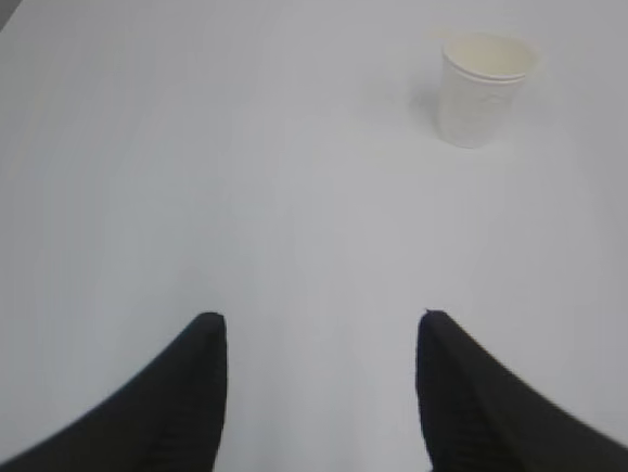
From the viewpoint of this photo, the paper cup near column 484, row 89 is 43 centimeters away.
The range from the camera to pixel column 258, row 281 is 40 centimeters.
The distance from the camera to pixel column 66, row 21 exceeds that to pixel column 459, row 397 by 49 centimeters.
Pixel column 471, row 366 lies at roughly 9 centimeters from the camera.
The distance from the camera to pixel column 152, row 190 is 45 centimeters.
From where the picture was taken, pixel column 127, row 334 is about 37 centimeters away.
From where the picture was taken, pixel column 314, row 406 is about 35 centimeters away.
